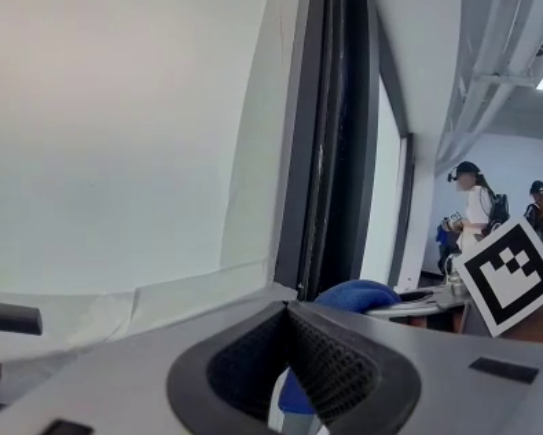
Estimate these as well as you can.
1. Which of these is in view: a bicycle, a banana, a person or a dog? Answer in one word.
Person
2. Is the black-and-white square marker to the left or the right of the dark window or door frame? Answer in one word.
Right
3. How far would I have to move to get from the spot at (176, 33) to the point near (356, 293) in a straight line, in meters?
0.307 meters
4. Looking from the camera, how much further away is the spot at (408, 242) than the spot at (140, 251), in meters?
2.112 meters
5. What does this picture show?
A view past a dark gripper over a grey surface, with a pale panel and dark frame behind it, something blue beside the frame, and a black-and-white square marker and two people wearing caps on the right.
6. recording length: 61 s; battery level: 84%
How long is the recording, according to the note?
61 seconds
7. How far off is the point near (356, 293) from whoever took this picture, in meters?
0.186 meters
